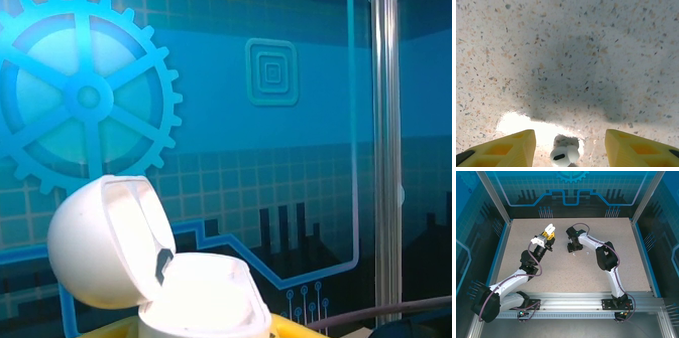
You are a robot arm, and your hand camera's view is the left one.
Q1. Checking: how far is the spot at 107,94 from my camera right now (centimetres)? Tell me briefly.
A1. The camera is 55.5 centimetres from the spot at 107,94.

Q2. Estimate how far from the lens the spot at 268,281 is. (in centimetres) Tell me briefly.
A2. It's about 71.1 centimetres away.

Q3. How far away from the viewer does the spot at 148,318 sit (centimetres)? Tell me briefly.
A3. 6.2 centimetres, roughly.

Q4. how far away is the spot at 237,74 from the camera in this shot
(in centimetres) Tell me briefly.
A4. The depth is 67.7 centimetres.

